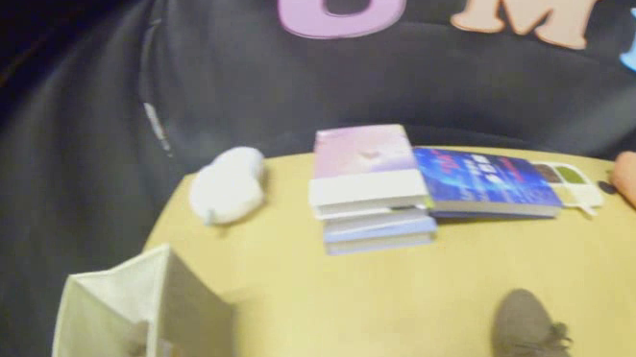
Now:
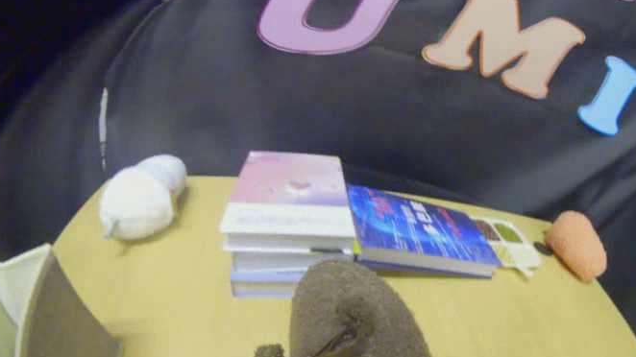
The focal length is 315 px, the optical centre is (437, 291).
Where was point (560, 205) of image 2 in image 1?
[621, 145]
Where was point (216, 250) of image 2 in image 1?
[308, 220]
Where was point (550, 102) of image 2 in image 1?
[590, 51]
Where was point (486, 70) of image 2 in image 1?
[519, 29]
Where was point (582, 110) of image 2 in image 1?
[624, 57]
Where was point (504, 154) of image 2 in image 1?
[558, 100]
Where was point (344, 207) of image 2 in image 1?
[413, 169]
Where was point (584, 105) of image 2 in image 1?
[625, 52]
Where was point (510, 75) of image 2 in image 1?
[544, 31]
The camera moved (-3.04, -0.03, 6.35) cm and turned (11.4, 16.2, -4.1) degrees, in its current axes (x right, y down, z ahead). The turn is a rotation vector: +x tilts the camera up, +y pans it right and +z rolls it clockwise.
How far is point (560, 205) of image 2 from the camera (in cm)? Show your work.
Same point in image 1: (621, 145)
Lens distortion: too large to triangulate
Depth by eye ≈ 94.9 cm
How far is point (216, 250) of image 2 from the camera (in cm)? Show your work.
Same point in image 1: (308, 220)
Lens distortion: too large to triangulate
Depth by eye ≈ 37.3 cm
